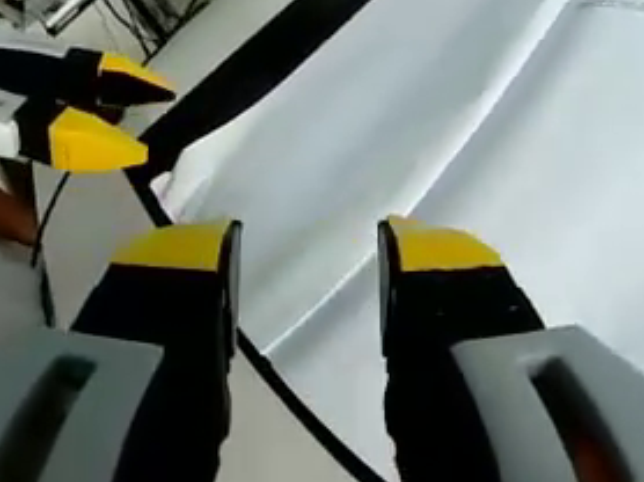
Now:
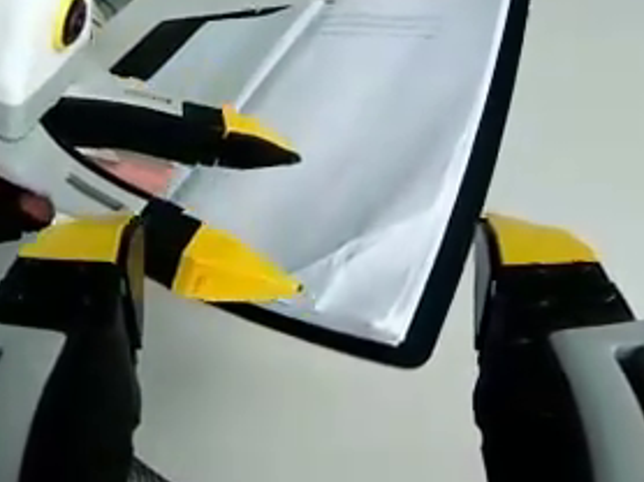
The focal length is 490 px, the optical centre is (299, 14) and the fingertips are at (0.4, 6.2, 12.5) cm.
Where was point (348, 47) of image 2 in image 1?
out of view
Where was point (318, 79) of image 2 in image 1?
[639, 80]
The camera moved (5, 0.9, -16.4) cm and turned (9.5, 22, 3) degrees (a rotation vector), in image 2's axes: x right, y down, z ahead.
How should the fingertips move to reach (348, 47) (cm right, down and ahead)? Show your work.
Match in image 1: out of view, so can't triangulate
Depth ~ 39.0 cm
Right of the camera = (x - centre x) * depth / focal length = (348 - 299) * 39.0 / 490 = 3.9 cm
Down from the camera = (y - centre y) * depth / focal length = (47 - 14) * 39.0 / 490 = 2.6 cm
Offset = (right, down, depth) - fingertips = (3.9, 2.6, 39.0) - (0.4, 6.2, 12.5) = (3.5, -3.6, 26.5) cm
Would closing now pinch that exact spot? no
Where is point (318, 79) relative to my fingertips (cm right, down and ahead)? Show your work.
Match in image 1: (639, 80)
Lens distortion: too large to triangulate
Depth ~ 36.7 cm
Right of the camera = (x - centre x) * depth / focal length = (318 - 299) * 36.7 / 490 = 1.4 cm
Down from the camera = (y - centre y) * depth / focal length = (79 - 14) * 36.7 / 490 = 4.9 cm
Offset = (right, down, depth) - fingertips = (1.4, 4.9, 36.7) - (0.4, 6.2, 12.5) = (1.0, -1.3, 24.2) cm
Would closing now pinch that exact spot? no
